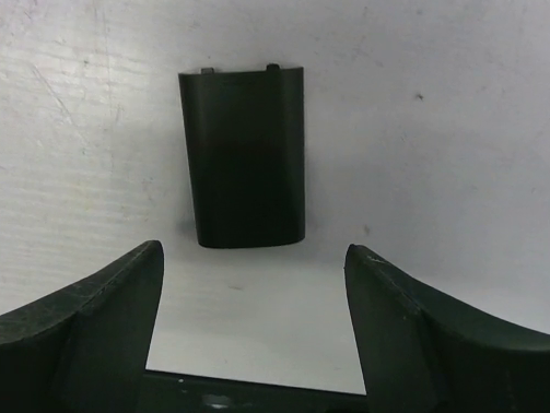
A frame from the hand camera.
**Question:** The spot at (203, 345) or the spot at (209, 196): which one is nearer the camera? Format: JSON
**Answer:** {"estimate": "spot at (209, 196)"}

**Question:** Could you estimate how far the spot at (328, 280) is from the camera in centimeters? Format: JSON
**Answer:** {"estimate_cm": 17.8}

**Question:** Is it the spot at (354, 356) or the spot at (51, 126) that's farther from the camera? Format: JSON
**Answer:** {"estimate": "spot at (354, 356)"}

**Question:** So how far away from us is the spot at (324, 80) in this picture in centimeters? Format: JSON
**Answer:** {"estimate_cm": 13.8}

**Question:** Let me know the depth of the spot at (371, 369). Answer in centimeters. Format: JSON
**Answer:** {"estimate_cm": 11.8}

